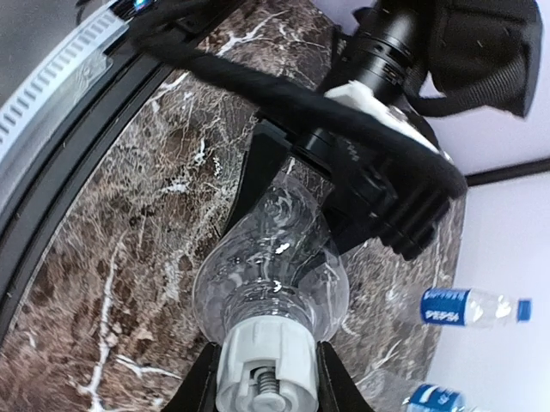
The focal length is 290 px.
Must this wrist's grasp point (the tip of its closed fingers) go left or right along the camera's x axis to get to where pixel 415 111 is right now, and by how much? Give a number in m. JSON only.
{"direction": "right", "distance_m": 0.084}

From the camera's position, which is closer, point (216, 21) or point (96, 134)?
point (96, 134)

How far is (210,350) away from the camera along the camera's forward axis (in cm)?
8.4

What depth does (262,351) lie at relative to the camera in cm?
7.5

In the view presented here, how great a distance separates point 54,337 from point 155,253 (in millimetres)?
137

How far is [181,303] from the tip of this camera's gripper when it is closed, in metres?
0.21

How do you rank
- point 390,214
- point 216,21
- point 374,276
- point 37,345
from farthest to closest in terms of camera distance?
point 374,276 > point 216,21 > point 37,345 > point 390,214

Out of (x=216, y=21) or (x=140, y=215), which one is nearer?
(x=140, y=215)

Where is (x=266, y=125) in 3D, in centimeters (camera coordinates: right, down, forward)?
(0.0, -4.0, 14.2)

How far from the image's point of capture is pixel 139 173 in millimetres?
275

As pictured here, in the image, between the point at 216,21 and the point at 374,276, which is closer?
the point at 216,21

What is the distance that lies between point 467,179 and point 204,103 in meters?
0.76

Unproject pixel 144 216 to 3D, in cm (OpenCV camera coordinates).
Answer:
(-12.0, 1.0, 27.3)

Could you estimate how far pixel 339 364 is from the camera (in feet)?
0.25

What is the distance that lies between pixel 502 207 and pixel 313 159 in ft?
2.41

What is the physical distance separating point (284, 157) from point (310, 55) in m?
0.36

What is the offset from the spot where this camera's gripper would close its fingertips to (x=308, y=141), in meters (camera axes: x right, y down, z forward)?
(0.020, -0.084, 0.048)

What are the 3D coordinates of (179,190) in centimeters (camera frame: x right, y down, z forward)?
(-9.0, -1.6, 29.5)

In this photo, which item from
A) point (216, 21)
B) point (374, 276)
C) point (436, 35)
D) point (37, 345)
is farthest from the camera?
point (374, 276)

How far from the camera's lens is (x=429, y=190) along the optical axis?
0.229 feet

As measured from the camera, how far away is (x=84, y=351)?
0.22 metres

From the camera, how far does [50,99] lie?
22.9 centimetres

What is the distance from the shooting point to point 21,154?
0.692 feet

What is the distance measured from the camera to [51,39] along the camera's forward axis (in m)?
0.23

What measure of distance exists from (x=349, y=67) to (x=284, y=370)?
0.15 metres

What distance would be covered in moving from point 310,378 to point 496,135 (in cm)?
76.1

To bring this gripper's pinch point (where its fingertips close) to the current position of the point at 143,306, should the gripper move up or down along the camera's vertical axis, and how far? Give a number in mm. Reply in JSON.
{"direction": "down", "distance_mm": 46}
